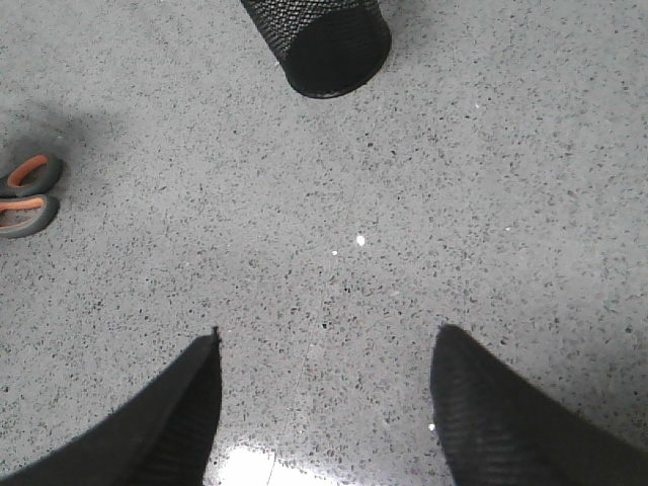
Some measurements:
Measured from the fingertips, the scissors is 397 millimetres away.
